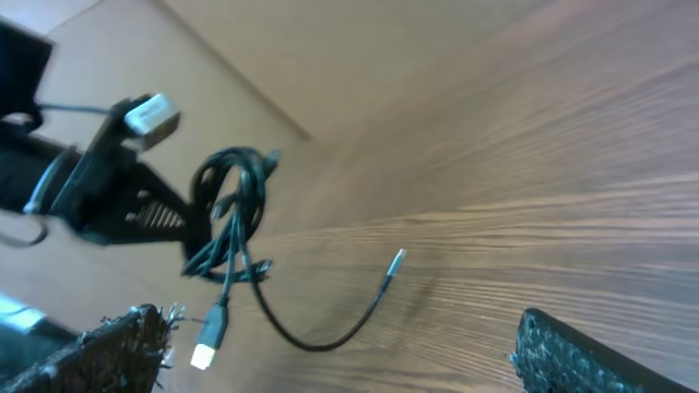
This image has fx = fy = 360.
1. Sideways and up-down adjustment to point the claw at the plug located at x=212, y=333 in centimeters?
left by 9.0 centimetres / down by 11.2 centimetres
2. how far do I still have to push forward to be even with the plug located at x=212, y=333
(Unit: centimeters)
~10.4 centimetres
